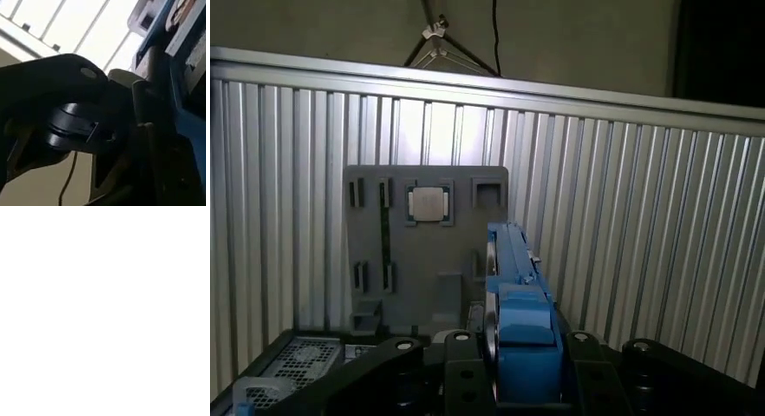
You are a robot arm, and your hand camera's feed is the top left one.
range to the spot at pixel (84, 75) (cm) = 11
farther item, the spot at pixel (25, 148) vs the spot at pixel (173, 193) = spot at pixel (25, 148)
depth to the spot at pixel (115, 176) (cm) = 10
